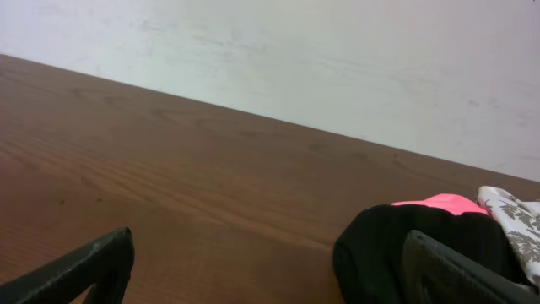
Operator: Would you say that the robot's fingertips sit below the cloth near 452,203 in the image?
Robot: Yes.
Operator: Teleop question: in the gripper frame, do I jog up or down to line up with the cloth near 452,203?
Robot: Down.
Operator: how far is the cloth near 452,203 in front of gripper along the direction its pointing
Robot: 20.3 cm.
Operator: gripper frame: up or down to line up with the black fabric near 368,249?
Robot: Down.
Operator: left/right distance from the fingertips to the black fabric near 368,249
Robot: Right 10.2 cm.
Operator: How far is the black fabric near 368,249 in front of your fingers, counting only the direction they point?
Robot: 14.0 cm.
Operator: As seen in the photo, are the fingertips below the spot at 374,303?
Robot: No.
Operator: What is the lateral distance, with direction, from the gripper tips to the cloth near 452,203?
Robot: Right 22.3 cm.
